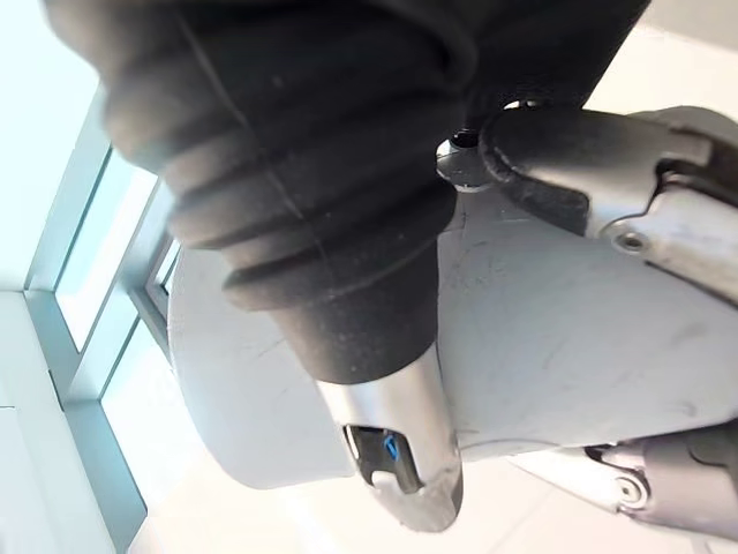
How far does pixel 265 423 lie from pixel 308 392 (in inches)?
0.59

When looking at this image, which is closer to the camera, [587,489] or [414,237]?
[414,237]

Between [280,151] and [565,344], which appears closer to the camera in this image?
[280,151]

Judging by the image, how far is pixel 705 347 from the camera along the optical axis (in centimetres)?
7.5

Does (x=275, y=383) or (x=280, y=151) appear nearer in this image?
(x=280, y=151)

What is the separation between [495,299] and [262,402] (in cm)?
6.7

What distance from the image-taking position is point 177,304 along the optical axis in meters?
0.095

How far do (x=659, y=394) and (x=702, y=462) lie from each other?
1.7 cm

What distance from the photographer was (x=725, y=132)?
72 millimetres

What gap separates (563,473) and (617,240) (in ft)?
0.207

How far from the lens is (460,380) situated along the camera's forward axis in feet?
0.288

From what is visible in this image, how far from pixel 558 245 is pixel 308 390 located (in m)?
0.072

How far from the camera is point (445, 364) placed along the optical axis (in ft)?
0.286

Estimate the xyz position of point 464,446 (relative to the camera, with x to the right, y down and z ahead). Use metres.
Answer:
(0.027, 0.040, 0.091)

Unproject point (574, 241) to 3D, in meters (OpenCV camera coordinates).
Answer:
(0.050, -0.012, 0.081)

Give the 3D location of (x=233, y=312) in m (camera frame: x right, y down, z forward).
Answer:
(-0.034, 0.005, 0.092)

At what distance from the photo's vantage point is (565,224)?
0.259ft

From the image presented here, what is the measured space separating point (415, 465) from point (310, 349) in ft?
0.117

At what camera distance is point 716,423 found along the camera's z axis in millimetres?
76

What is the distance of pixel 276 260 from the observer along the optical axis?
0.057 metres

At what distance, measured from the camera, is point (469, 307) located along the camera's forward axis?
0.281ft
